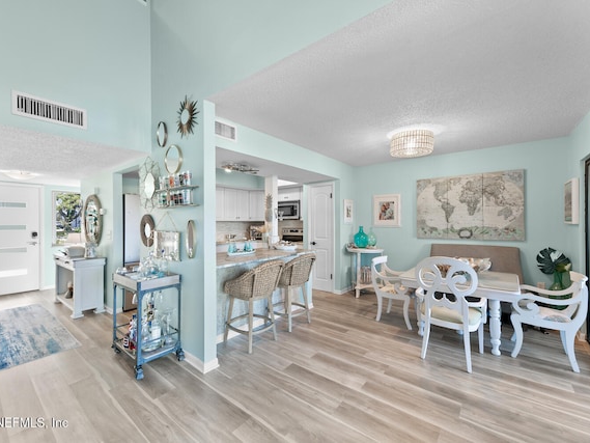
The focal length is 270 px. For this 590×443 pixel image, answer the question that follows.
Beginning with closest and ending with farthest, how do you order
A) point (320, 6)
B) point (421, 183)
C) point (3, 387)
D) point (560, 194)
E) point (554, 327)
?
point (320, 6) → point (3, 387) → point (554, 327) → point (560, 194) → point (421, 183)

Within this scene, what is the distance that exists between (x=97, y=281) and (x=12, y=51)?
2.94 metres

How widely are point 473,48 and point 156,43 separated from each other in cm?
306

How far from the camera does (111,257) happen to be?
153 inches

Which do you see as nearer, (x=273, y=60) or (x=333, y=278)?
(x=273, y=60)

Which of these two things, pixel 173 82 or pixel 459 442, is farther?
pixel 173 82

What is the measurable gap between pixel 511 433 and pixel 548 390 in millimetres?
751

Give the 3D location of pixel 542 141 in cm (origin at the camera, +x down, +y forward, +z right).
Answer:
(-106, 374, 328)

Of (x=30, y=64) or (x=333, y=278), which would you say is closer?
(x=30, y=64)

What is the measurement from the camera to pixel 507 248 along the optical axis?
391 centimetres

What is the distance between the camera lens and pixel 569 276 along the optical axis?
9.84 feet

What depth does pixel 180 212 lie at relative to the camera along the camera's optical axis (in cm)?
268

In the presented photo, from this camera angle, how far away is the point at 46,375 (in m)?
2.27

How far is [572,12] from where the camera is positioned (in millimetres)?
1499

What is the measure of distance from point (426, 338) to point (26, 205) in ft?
22.6

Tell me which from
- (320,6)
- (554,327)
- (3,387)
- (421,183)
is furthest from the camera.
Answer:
(421,183)

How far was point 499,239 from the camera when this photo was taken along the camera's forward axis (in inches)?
158

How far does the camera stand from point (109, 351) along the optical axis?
8.91ft

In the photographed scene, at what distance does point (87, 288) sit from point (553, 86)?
5689mm

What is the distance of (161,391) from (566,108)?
4451 mm

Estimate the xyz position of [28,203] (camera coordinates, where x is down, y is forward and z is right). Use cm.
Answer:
(-34, 492, -508)

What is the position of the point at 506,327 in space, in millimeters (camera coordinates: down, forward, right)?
(1349, 3568, 2687)

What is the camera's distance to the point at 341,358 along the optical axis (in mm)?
2641
